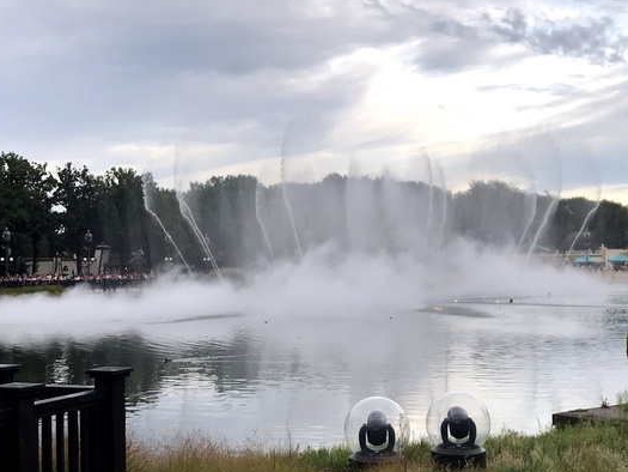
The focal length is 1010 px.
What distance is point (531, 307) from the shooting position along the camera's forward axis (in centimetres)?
5960

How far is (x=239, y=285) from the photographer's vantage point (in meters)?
68.3

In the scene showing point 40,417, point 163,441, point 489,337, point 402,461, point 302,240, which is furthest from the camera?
point 302,240

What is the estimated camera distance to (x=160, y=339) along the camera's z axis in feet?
132

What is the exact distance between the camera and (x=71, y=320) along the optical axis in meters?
51.9

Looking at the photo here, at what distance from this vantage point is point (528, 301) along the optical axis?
6724cm

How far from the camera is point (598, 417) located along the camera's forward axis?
1422 centimetres

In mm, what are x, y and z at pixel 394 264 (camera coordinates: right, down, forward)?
(5483, 1938, 68972)

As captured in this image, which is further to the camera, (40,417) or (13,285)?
(13,285)

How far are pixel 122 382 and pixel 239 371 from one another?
2159cm

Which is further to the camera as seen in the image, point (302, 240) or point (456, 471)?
point (302, 240)

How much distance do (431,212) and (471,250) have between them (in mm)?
8551

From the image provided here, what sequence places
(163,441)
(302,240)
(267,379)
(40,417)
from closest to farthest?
(40,417) < (163,441) < (267,379) < (302,240)

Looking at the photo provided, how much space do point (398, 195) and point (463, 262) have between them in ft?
31.5

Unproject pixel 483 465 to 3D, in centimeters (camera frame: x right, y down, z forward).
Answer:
(176, 238, 1034)

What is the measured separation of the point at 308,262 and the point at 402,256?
7303 millimetres

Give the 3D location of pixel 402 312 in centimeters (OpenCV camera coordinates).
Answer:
(478, 411, 5434)

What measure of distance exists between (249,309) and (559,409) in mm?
36839

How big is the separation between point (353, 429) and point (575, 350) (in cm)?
2538

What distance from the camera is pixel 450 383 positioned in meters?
24.6

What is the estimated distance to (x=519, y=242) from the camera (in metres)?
77.7

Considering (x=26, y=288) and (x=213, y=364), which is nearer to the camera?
(x=213, y=364)

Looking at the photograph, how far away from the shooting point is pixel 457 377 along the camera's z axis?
25928 mm
